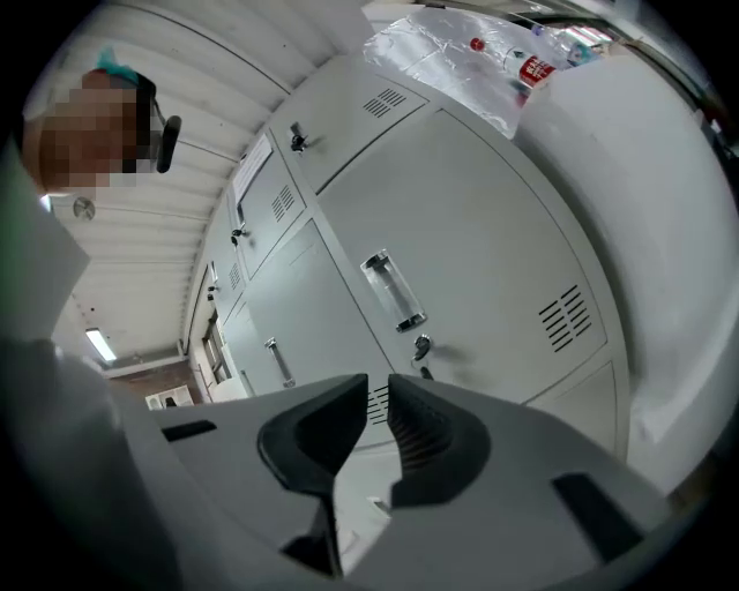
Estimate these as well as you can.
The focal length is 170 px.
What's the camera's distance to the point at (508,225)? I need it in centimetres. Roughly is fine. Reply in plain English. Its depth is about 17 centimeters.
Can you measure the point at (500,344) to the point at (490,405)? I need it in centimetres. Roughly is fine. Reply in plain English. It's about 16 centimeters.
Tell me if the point at (490,405) is beyond 10 centimeters from the camera. True or false? false
Which object, the point at (500,344) or the point at (277,342), has more distance to the camera? Reply in plain English. It would be the point at (277,342).
Give me the range from the camera to the point at (407,433). I need it in centimetres. Roughly is fine. Reply in plain English. 8 centimeters.
